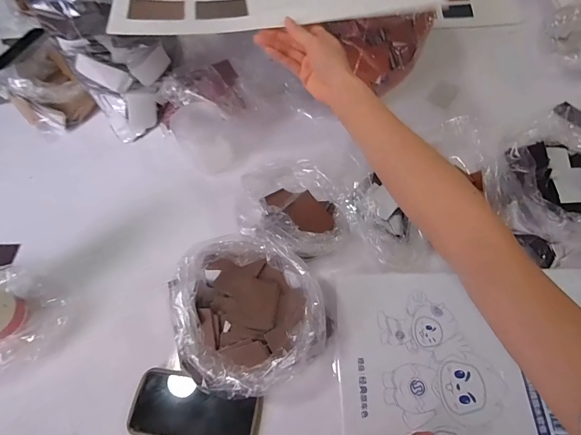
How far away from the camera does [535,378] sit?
24.8 cm

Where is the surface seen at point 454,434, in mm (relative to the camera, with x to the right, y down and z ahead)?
(200, 263, 424)

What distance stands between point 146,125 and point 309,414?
59.6 centimetres

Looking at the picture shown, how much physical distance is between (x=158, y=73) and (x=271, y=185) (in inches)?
11.84

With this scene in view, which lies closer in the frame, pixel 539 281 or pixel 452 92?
pixel 539 281

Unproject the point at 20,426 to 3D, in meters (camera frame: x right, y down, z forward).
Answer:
(-0.376, 0.292, 0.522)

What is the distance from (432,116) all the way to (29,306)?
2.502ft

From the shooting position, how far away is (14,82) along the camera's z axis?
67.8 centimetres

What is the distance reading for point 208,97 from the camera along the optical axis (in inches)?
25.71

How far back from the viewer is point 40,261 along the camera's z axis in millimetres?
618

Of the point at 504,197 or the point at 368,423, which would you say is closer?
the point at 368,423

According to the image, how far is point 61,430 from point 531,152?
0.778 meters

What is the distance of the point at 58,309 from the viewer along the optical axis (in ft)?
1.850

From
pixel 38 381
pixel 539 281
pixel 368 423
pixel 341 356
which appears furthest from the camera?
pixel 38 381

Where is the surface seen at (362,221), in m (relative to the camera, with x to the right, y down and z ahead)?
(0.110, 0.005, 0.537)

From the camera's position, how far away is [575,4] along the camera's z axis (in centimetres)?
72.7

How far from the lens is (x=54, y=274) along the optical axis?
1.986ft

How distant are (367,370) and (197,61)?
0.657m

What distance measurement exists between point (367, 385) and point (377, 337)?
62 millimetres

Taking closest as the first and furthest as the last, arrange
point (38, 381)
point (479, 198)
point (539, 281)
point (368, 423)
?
point (539, 281), point (479, 198), point (368, 423), point (38, 381)

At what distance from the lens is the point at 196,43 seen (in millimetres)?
729

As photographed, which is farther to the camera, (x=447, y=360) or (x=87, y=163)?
(x=87, y=163)

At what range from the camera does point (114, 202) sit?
2.219 feet
